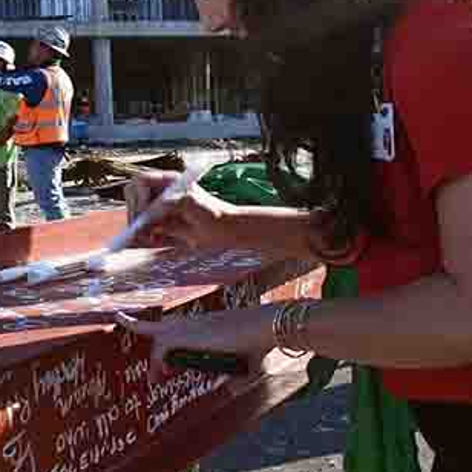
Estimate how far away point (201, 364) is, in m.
1.41
